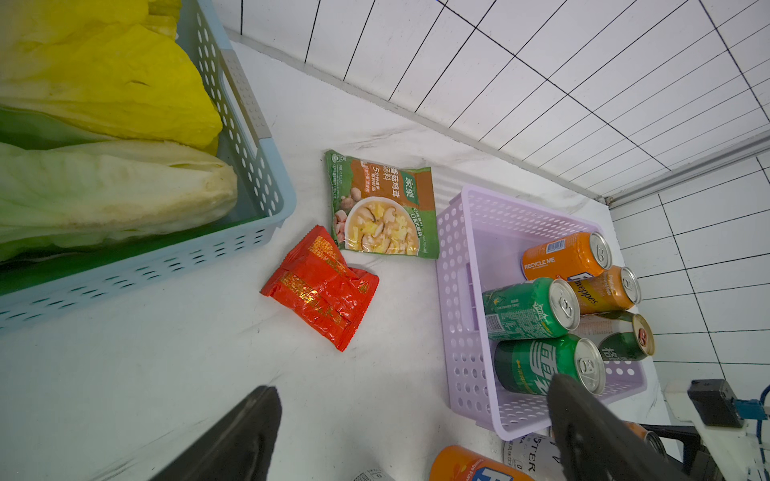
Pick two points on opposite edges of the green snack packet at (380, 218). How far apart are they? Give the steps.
Actual size ≈ 11.3 cm
Edge pixels: (377, 252), (386, 165)
Size in pixels = √((386 − 377)² + (252 − 165)²) = 87 px
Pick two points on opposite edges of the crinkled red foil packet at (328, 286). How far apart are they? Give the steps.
Actual size ≈ 9.9 cm
Edge pixels: (286, 256), (364, 313)
Size in pixels = √((364 − 286)² + (313 − 256)²) = 97 px
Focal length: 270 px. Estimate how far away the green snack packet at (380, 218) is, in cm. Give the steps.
Depth = focal length × actual size ÷ size in pixels = 270 × 11.3 ÷ 87 = 35.1 cm
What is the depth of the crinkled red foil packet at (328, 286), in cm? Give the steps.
Depth = focal length × actual size ÷ size in pixels = 270 × 9.9 ÷ 97 = 27.6 cm
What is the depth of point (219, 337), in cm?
23.3
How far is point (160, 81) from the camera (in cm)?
17.9
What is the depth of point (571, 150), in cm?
56.8
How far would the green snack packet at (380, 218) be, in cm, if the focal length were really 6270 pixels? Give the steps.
Depth = focal length × actual size ÷ size in pixels = 6270 × 11.3 ÷ 87 = 814.4 cm
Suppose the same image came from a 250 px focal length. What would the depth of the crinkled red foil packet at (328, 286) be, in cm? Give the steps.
Depth = focal length × actual size ÷ size in pixels = 250 × 9.9 ÷ 97 = 25.5 cm
